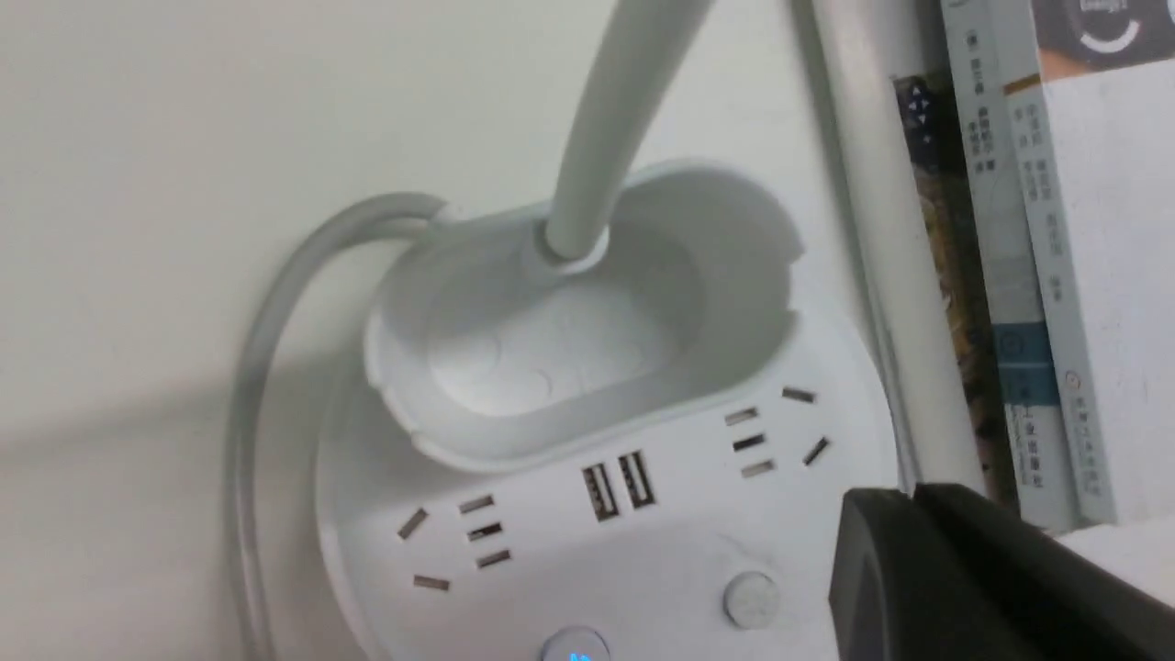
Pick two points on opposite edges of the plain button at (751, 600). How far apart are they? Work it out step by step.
Actual span ≈ 1.3 cm
Endpoints: (723, 600), (779, 600)
Apparent span = 779 − 723 = 56 px
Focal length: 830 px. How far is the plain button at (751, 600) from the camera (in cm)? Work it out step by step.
Depth = focal length × actual span / apparent span = 830 × 1.3 / 56 = 19.3 cm
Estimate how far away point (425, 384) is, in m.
0.177
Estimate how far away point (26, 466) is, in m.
0.195
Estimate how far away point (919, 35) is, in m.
0.215
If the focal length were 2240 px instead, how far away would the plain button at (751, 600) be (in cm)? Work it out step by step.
Depth = focal length × actual span / apparent span = 2240 × 1.3 / 56 = 52.0 cm
